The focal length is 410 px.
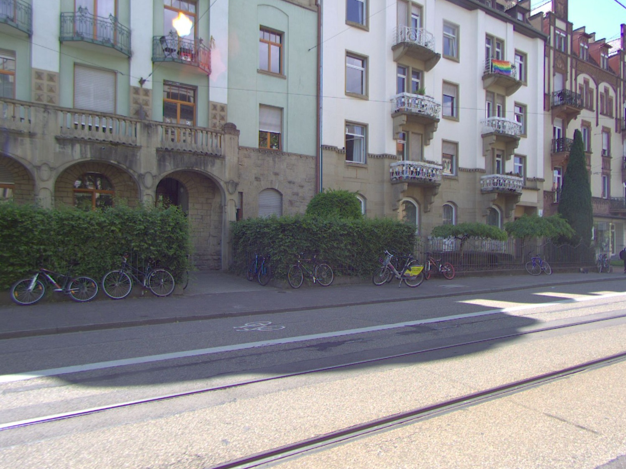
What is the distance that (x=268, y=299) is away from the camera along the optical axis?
9.72 m

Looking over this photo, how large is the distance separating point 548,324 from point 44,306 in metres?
9.62

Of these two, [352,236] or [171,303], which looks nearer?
[171,303]

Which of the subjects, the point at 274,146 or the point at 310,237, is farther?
the point at 274,146

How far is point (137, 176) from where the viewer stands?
13564 mm

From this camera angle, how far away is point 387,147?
22.5m

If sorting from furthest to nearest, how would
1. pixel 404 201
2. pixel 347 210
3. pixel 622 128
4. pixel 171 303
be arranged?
pixel 622 128
pixel 404 201
pixel 347 210
pixel 171 303

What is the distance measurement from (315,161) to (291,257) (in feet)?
28.2

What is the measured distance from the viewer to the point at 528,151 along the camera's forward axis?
30.9m

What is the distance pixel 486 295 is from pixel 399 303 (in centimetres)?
318

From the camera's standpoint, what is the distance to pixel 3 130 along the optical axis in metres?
11.4

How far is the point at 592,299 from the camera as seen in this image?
1112 cm

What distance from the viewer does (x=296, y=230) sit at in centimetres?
1254

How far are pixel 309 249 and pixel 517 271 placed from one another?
10.8 meters

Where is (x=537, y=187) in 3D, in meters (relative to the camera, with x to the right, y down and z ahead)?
(16.10, -3.24, 30.94)

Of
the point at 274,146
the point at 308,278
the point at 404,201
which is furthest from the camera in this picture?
the point at 404,201

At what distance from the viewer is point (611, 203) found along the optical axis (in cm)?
3813

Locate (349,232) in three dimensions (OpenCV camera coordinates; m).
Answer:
(1.16, -0.06, 13.62)

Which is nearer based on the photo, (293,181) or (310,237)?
(310,237)

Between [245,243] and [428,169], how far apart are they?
41.8ft

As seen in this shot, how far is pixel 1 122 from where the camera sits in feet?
37.3

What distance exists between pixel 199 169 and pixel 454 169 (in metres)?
17.2

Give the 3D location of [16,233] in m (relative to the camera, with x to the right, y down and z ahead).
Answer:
(-6.42, -0.02, 8.48)
